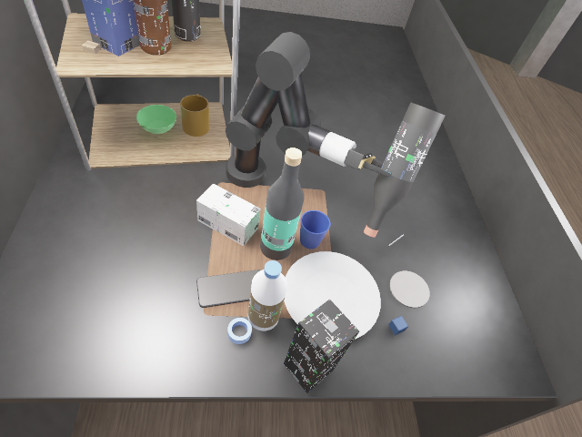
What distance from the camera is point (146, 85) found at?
50.05 inches

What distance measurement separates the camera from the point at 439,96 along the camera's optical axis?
1433mm

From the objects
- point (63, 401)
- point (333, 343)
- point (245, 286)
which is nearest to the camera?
point (333, 343)

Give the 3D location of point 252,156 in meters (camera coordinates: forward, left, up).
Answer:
(1.003, 0.097, 0.156)

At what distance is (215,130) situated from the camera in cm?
117.5

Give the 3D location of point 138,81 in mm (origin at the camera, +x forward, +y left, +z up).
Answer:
(1277, 485, 436)

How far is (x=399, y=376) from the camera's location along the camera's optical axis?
2.648 feet

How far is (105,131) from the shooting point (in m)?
1.11

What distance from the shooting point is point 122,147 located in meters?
1.08

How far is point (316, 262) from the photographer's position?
93.2cm

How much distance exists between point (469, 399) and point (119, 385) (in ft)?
2.23

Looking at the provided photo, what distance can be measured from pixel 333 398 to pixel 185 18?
0.87 metres

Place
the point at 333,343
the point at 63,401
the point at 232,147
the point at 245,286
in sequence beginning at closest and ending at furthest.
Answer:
the point at 333,343 < the point at 63,401 < the point at 245,286 < the point at 232,147

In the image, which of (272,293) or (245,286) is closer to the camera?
(272,293)

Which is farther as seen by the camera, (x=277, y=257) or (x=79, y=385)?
(x=277, y=257)

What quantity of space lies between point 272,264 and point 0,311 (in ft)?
1.79

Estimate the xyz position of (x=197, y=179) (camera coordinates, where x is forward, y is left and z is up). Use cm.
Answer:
(105.6, 24.5, 10.2)

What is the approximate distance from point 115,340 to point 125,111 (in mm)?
691

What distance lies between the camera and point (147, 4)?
2.678ft

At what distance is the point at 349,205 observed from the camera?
1.07 metres

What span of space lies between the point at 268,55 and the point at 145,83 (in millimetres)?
680

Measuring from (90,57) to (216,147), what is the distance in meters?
0.38
